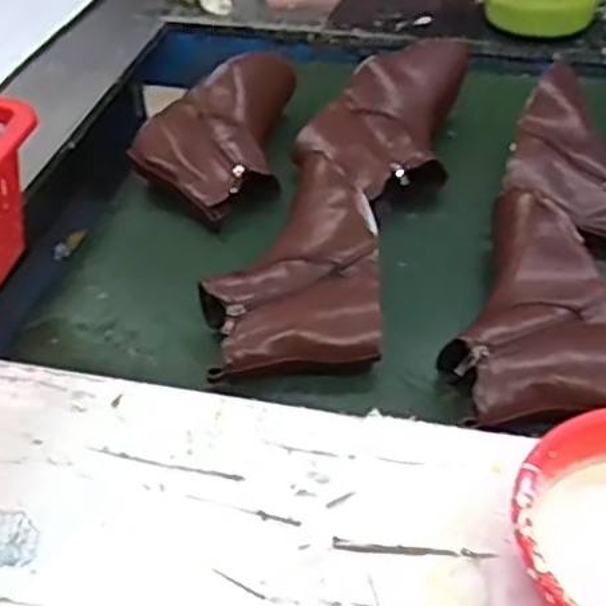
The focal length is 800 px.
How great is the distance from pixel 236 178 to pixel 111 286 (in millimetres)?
197

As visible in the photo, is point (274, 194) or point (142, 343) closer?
point (142, 343)

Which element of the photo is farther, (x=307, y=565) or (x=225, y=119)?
(x=225, y=119)

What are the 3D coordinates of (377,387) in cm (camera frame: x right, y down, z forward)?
(7.0, 7.9, 74.3)

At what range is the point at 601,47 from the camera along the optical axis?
121.6 cm

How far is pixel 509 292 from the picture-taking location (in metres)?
0.755

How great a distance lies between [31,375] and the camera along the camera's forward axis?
0.697 meters

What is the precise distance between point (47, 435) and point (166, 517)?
5.17 inches

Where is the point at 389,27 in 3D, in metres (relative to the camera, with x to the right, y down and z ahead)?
(0.130, -0.405, 1.255)

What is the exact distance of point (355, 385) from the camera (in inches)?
29.15

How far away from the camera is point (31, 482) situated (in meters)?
0.608

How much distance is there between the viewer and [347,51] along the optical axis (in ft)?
4.143

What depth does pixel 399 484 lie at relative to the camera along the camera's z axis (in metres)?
0.597

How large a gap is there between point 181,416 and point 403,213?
0.399 m

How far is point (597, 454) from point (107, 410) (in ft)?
1.267

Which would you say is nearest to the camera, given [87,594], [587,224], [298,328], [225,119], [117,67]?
[87,594]

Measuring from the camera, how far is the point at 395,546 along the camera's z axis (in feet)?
1.824

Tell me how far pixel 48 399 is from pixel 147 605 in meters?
0.217

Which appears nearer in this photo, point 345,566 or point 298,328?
point 345,566

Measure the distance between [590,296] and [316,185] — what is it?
1.004 feet

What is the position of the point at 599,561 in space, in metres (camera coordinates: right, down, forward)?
(0.209, 0.181, 0.544)

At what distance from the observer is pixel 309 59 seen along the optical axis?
1.289 metres

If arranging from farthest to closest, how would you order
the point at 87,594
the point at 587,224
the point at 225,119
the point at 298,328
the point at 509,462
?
1. the point at 225,119
2. the point at 587,224
3. the point at 298,328
4. the point at 509,462
5. the point at 87,594
